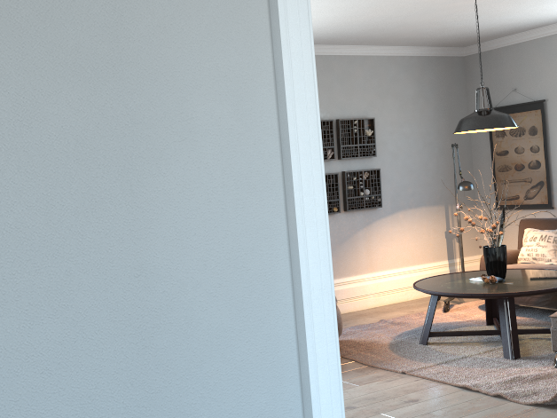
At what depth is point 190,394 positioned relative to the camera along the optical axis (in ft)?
6.74

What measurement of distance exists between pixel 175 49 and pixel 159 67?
0.23 ft

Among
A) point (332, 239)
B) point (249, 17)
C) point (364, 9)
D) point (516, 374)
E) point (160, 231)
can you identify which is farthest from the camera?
point (332, 239)

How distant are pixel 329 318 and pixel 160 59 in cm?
87

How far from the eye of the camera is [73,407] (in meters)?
1.89

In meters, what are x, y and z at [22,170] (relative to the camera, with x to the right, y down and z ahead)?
(-0.60, -0.09, 1.83)

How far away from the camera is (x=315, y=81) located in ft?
7.42

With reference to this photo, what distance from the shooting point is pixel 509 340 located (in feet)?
18.6

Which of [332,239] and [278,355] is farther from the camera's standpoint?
[332,239]

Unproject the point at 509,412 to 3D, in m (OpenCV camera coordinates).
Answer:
(1.30, 1.15, 4.50)

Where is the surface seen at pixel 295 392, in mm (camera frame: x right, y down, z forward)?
(48, 518, 2229)

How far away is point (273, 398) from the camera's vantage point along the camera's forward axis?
219 centimetres

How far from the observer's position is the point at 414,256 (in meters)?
8.65

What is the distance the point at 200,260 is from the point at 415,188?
22.4 ft

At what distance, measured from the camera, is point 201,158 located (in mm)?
2082

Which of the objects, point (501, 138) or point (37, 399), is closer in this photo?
point (37, 399)

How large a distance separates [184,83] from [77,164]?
1.19 ft

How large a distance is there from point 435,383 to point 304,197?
11.0ft

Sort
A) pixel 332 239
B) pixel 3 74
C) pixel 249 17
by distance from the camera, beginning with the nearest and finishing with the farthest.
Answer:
pixel 3 74
pixel 249 17
pixel 332 239

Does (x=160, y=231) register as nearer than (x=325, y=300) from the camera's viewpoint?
Yes

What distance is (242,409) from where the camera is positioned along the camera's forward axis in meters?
2.14

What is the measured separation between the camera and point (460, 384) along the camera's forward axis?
16.5 ft

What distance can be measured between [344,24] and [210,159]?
5147mm
